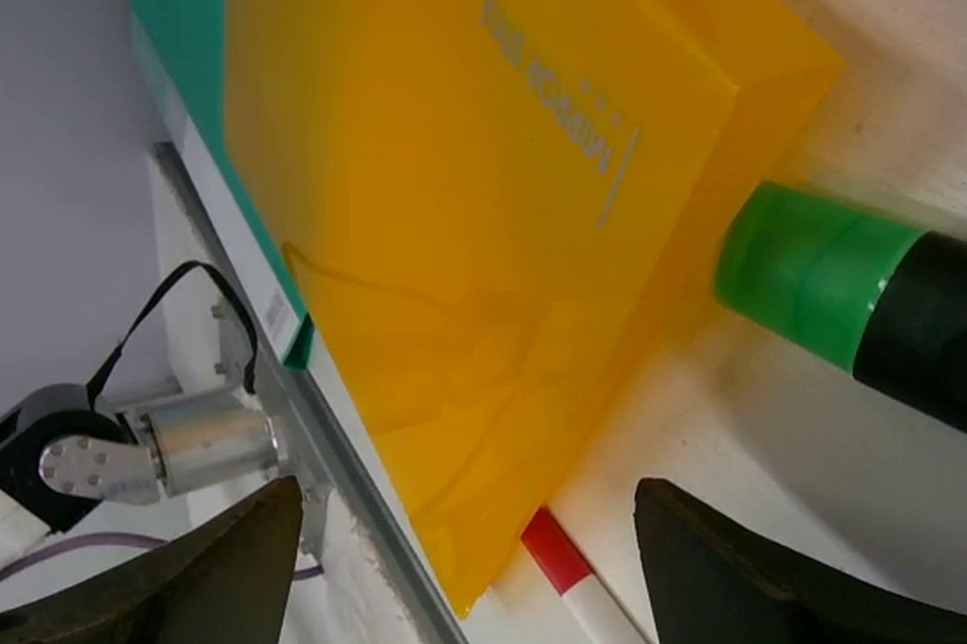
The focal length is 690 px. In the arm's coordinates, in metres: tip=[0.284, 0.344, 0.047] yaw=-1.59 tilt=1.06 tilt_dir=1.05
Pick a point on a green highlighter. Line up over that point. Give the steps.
Green highlighter: at (909, 308)
Where the gripper would land: (660, 427)
Gap right in the image ≈ 0.059 m
Gap up in the image ≈ 0.049 m
Image right, in the arm's axes = (cos(yaw), sin(yaw)) = (cos(-1.59), sin(-1.59)) = (-0.019, -1.000)
Image up, in the arm's axes = (-sin(yaw), cos(yaw)) = (1.000, -0.019)
Move = gap right * image right + gap up * image up = 0.059 * (-0.019, -1.000) + 0.049 * (1.000, -0.019) = (0.048, -0.060) m
New position = tip + move = (0.284, 0.344) + (0.048, -0.060) = (0.332, 0.284) m
Distance to move = sqrt(0.048^2 + (-0.060)^2) = 0.077 m
Lined up before moving (within 0.02 m)? 0.077 >= 0.02, so no
